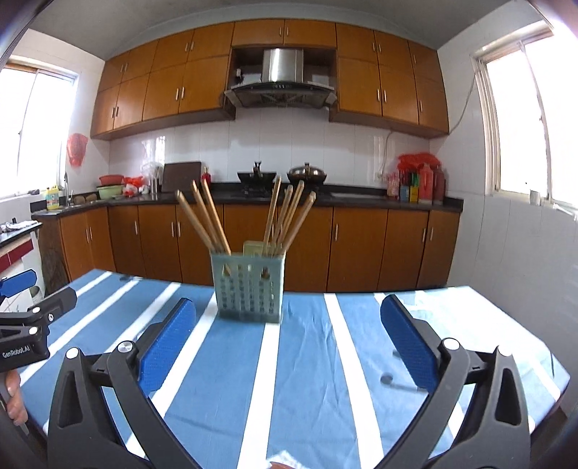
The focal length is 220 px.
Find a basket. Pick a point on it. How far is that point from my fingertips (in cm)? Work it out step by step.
Where the fingertips would meet: pixel (290, 295), depth ≈ 12.9 cm
Basket: pixel (247, 280), depth ≈ 37.9 cm
Forward = object depth − fingertip depth = 37.9 − 12.9 = 25.0 cm
Right of the fingertips ≈ -7.2 cm
Down from the fingertips ≈ 4.4 cm
Total distance = √(forward² + right² + down²) = √(25.0² + (-7.2)² + 4.4²) = 26.4 cm
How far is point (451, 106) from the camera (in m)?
1.390
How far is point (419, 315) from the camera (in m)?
0.416
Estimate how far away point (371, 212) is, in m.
1.479
